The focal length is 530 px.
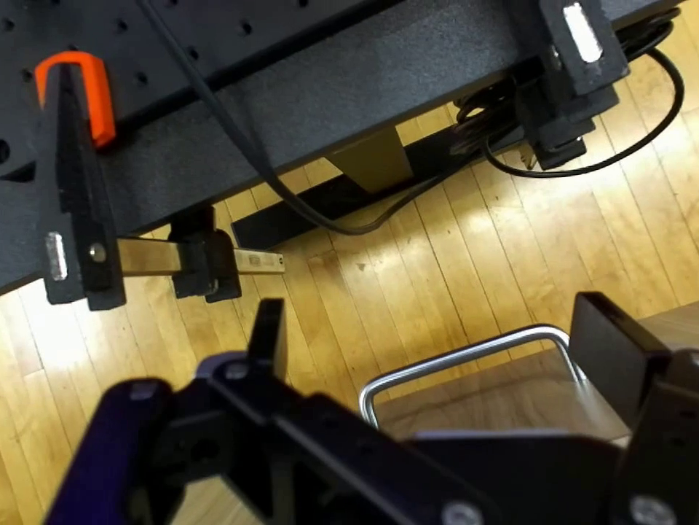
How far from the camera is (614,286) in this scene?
36.85 inches

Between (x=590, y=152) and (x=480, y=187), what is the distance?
0.631 feet

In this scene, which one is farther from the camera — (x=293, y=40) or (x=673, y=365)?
(x=293, y=40)

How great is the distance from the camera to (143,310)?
43.54 inches

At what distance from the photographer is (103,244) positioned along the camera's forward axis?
210 millimetres

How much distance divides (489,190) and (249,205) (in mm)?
459

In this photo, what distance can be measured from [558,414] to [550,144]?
0.383 feet

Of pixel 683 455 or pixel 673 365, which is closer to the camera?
pixel 683 455

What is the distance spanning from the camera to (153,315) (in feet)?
3.61

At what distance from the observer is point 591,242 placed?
0.94 metres

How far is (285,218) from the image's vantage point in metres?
0.98

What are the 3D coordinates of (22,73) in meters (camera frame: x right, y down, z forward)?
(-0.147, -0.085, 0.233)

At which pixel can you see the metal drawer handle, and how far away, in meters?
[455, 358], 0.263 meters

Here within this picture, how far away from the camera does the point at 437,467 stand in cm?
7.9

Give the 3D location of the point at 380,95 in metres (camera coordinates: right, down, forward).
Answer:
(0.013, -0.069, 0.220)

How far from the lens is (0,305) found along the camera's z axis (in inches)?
45.86

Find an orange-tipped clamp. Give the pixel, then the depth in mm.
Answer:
(77, 205), 202 mm

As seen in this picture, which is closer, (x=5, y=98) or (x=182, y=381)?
(x=5, y=98)

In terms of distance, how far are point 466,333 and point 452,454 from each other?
0.92 metres
